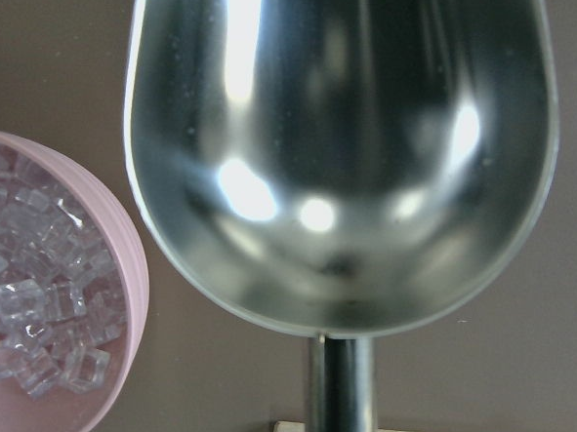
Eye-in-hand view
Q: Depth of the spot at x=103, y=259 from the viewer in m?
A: The camera sees the spot at x=103, y=259 at a depth of 0.270 m.
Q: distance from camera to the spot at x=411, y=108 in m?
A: Seen from the camera, the spot at x=411, y=108 lies at a depth of 0.141 m.
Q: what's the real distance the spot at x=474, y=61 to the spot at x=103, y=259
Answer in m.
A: The direct distance between the spot at x=474, y=61 and the spot at x=103, y=259 works out to 0.225 m.
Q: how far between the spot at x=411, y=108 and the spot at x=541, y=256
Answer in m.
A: A straight line from the spot at x=411, y=108 to the spot at x=541, y=256 would be 0.217 m long.
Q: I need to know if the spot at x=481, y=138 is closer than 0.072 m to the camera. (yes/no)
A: No.
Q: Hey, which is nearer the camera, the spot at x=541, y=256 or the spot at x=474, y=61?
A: In the comparison between the spot at x=541, y=256 and the spot at x=474, y=61, the closer to the camera is the spot at x=474, y=61.
